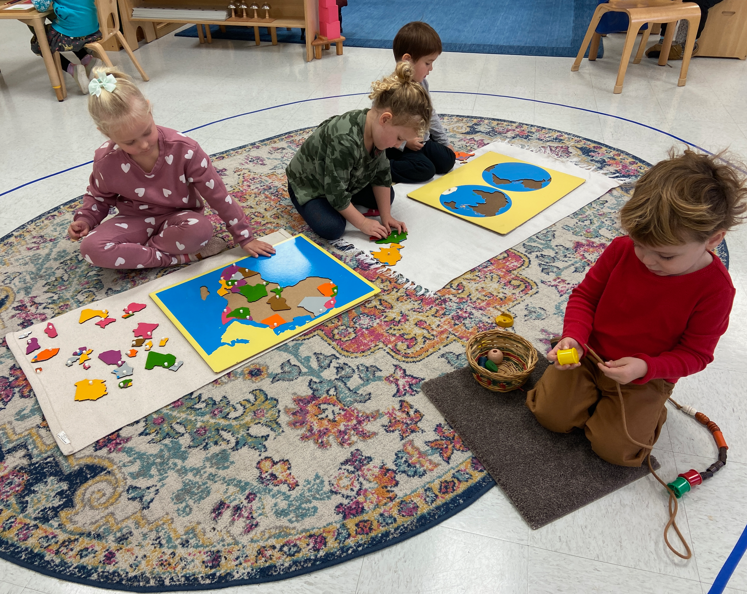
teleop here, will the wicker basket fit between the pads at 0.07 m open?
no
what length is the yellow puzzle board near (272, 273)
In the real world, the longest dimension of the yellow puzzle board near (272, 273) is about 0.53 m.
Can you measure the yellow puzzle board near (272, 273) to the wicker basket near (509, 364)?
The real-world distance between the yellow puzzle board near (272, 273) and the wicker basket near (509, 364) is approximately 0.73 m.
